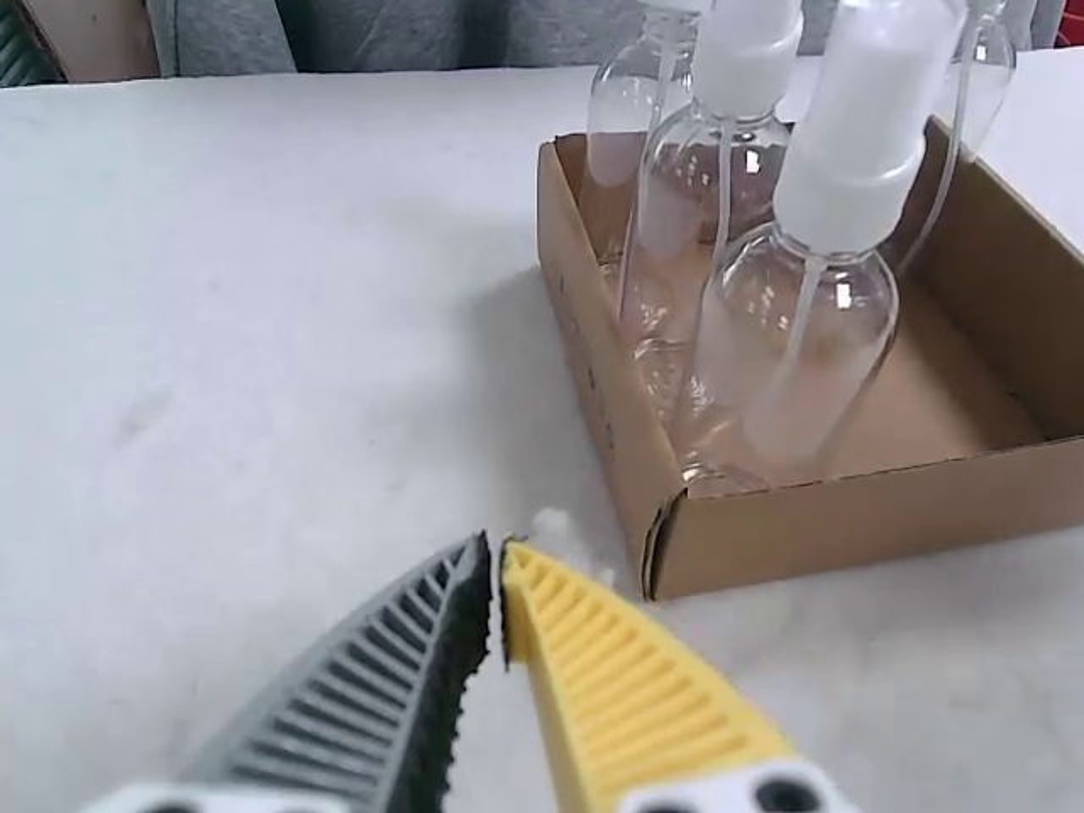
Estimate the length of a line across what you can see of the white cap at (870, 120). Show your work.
Actual size ≈ 2.1 cm
Opposite edges: (812, 100), (924, 139)
Size in the image = √((924 − 812)² + (139 − 100)²) = 119 px
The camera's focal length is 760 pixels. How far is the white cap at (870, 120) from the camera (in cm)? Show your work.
Depth = focal length × actual size / size in the image = 760 × 2.1 / 119 = 13.4 cm
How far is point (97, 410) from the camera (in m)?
0.267
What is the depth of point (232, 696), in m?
0.200
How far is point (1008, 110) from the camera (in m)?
0.445
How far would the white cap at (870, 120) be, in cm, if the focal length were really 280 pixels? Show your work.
Depth = focal length × actual size / size in the image = 280 × 2.1 / 119 = 4.9 cm
